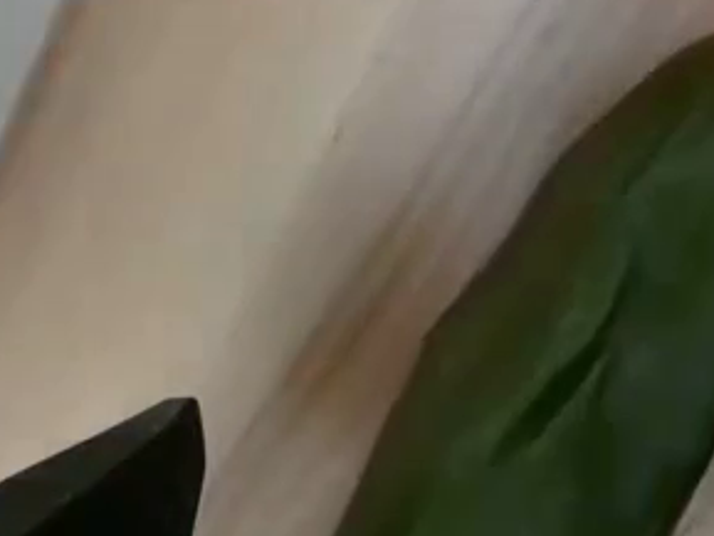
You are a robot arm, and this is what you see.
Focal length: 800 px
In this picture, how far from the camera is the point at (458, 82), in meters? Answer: Approximately 0.112 meters
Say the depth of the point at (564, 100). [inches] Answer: Approximately 4.3 inches
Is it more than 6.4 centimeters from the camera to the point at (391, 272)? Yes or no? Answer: Yes
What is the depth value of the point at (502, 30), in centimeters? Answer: Approximately 11.0 centimeters
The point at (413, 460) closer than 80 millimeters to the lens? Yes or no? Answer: No
